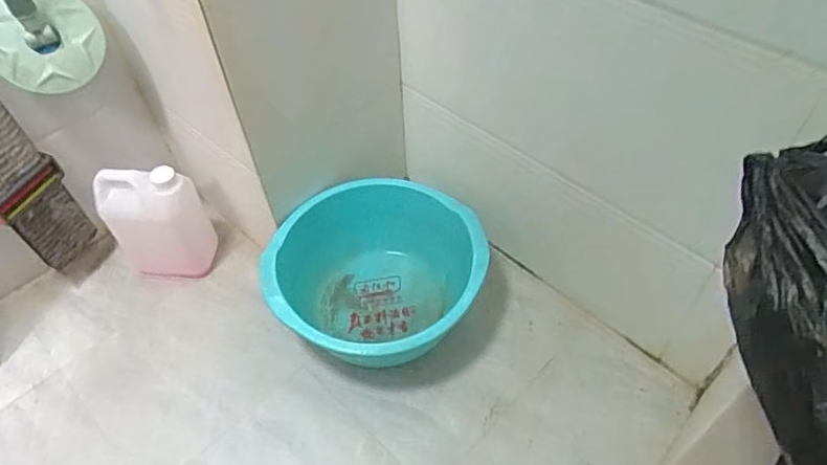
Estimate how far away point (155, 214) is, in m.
1.02
